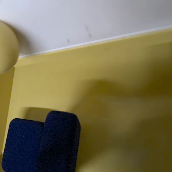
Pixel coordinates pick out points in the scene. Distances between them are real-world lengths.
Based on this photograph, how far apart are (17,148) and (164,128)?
13.6 centimetres

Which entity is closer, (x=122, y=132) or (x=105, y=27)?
(x=105, y=27)

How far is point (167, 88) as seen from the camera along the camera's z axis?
0.14 m

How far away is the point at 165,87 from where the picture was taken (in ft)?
0.47

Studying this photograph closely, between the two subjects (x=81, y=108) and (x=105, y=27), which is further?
(x=81, y=108)

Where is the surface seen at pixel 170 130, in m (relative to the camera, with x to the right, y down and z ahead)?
(0.063, 0.033, 0.133)

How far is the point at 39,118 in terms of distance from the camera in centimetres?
17.2

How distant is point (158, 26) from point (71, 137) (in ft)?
0.30

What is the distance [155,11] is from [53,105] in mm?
127

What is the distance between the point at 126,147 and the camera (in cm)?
13.7

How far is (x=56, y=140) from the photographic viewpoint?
12.9 cm

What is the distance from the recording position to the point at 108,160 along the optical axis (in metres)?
0.14

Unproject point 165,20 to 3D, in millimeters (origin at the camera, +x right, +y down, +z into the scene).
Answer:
(34, -27, 83)

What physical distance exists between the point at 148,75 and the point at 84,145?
84 millimetres

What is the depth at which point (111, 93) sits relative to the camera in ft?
0.51

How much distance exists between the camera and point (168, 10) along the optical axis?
0.254 ft

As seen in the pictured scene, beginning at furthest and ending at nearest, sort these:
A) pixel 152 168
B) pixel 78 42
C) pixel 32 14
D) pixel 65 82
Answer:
pixel 65 82 > pixel 152 168 > pixel 78 42 > pixel 32 14

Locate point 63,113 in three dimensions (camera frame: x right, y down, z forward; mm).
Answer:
(-22, 24, 137)

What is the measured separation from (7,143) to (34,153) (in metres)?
0.04

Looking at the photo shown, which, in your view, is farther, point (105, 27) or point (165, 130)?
point (165, 130)

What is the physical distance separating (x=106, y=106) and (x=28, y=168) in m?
0.10

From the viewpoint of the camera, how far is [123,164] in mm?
133

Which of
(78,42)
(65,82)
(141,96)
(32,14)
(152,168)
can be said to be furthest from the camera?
(65,82)
